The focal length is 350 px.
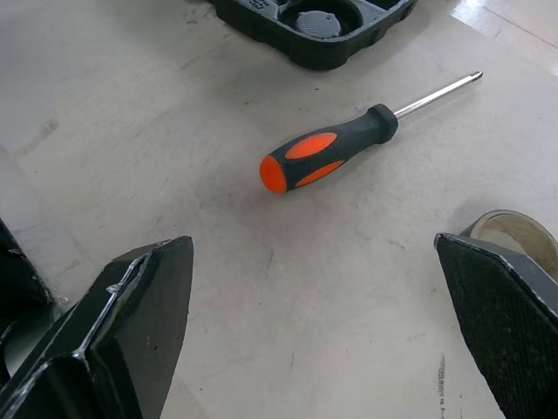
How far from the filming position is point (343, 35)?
0.800 feet

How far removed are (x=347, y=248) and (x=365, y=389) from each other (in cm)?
6.9

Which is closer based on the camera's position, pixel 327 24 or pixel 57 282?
pixel 57 282

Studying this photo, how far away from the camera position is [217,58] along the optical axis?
0.25 meters

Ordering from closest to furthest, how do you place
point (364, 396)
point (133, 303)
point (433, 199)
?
point (133, 303) < point (364, 396) < point (433, 199)

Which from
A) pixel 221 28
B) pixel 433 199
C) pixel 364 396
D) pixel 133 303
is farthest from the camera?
pixel 221 28

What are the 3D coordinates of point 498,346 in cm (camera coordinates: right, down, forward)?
(4.7, 2.9, 7.2)

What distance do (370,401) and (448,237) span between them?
100 millimetres

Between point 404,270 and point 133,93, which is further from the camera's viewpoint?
point 133,93

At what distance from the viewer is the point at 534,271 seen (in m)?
0.07

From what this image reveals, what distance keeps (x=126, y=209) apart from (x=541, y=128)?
27.1 cm

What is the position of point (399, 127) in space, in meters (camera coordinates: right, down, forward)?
(0.082, -0.055, 0.226)

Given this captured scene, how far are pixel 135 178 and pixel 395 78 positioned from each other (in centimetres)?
19.0

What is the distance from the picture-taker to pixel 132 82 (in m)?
0.24

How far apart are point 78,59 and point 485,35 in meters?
0.31

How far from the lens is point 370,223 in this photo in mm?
195

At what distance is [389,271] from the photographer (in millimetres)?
183

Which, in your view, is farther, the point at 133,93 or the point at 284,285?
the point at 133,93

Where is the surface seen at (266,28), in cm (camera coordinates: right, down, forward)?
(-0.7, -13.0, 24.3)

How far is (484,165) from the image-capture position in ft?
0.71

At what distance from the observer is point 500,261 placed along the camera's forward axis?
0.07 m

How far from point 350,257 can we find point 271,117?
104 mm

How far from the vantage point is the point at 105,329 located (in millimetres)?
57
